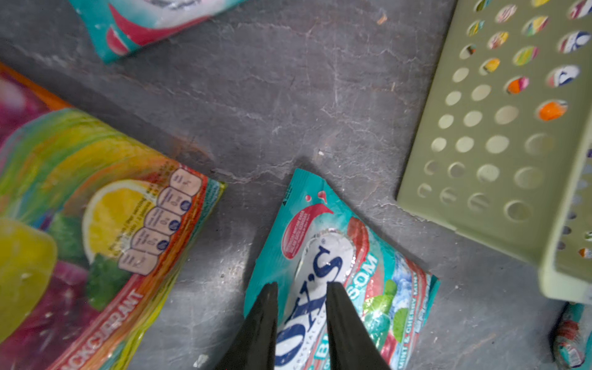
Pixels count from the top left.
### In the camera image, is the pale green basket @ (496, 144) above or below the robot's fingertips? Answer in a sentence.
In the camera image, the pale green basket @ (496, 144) is above the robot's fingertips.

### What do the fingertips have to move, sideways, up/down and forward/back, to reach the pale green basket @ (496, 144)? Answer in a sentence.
In gripper coordinates, the offset from the fingertips to the pale green basket @ (496, 144) is 101mm to the right, 55mm up and 39mm forward.

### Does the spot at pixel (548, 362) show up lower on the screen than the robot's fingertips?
Yes.

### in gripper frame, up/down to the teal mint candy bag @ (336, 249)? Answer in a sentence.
In the end effector frame, the vertical misalignment between the approach axis and the teal mint candy bag @ (336, 249) is 5mm up.

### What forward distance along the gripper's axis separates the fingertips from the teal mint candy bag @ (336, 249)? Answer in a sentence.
Ignoring sideways offset, the teal mint candy bag @ (336, 249) is ahead of the fingertips along the gripper's pointing direction by 22mm.

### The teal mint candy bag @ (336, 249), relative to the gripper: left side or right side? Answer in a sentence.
To center on the teal mint candy bag @ (336, 249), the arm must translate right.

